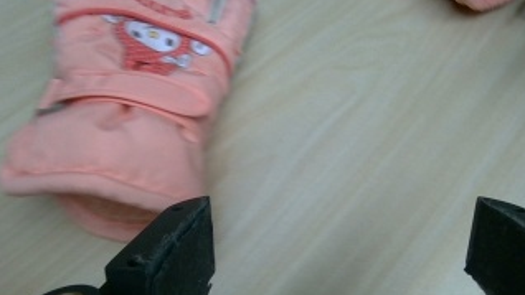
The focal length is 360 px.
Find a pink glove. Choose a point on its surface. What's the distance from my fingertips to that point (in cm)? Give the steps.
Where the fingertips would meet: at (341, 220), depth ≈ 11.4 cm
Pink glove: at (108, 150), depth ≈ 14.2 cm
Ahead = object depth − fingertip depth = 14.2 − 11.4 = 2.8 cm
Right of the fingertips ≈ -9.0 cm
Down from the fingertips ≈ -2.6 cm
Total distance = √(ahead² + right² + down²) = √(2.8² + (-9.0)² + (-2.6)²) = 9.8 cm
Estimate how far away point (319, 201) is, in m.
0.20
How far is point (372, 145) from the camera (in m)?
0.21
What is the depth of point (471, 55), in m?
0.25
